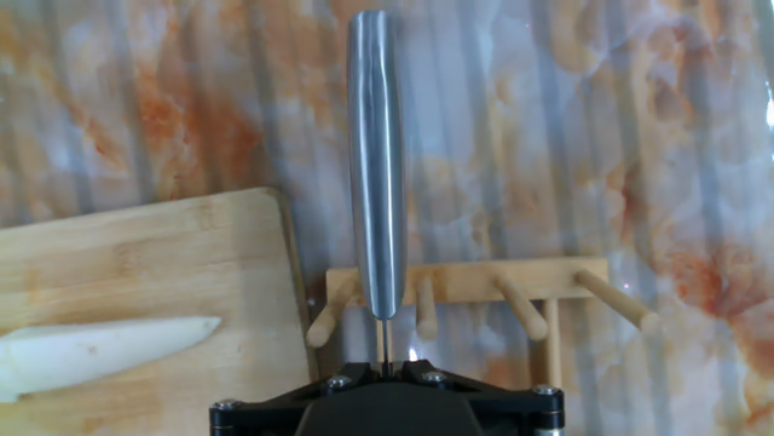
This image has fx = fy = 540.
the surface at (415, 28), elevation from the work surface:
0 millimeters.
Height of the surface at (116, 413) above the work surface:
19 millimeters.
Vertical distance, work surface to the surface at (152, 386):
19 millimeters.
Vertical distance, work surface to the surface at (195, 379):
19 millimeters.
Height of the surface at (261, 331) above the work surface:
19 millimeters.
